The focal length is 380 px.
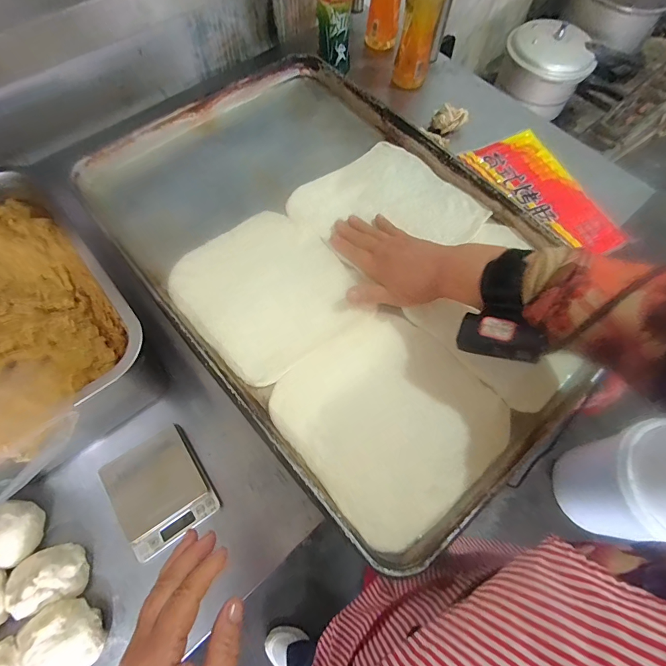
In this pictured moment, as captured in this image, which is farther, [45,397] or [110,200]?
[110,200]

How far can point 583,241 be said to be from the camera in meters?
0.641

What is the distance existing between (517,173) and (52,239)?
71.7 cm

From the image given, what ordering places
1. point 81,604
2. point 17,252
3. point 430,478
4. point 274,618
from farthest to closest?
point 274,618 > point 17,252 > point 81,604 > point 430,478

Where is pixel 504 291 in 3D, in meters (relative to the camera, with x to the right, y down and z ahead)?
(0.154, -0.037, 0.344)

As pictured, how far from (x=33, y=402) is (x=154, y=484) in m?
0.166

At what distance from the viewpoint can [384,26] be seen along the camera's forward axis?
2.684 feet

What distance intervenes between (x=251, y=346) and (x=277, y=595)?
952 mm

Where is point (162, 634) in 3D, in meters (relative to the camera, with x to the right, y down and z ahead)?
(-0.109, 0.191, 0.244)

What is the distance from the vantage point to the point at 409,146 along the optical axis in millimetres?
539

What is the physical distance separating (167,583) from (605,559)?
0.291 m

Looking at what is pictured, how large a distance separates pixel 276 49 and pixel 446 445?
3.050ft

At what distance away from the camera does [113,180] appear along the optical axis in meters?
0.484

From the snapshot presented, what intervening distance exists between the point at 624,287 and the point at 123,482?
541 millimetres

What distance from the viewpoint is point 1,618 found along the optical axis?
1.343ft

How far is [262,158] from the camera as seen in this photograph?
0.512 m

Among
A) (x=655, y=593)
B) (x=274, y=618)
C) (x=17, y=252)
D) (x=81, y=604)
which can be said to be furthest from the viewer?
(x=274, y=618)

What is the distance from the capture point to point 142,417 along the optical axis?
520mm

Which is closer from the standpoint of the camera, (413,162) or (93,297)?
(93,297)

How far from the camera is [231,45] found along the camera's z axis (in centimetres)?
82.8

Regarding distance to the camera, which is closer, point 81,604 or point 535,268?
point 535,268

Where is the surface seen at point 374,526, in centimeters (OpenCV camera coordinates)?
(3.8, 17.4, 34.7)

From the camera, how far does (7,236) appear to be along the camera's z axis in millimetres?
465
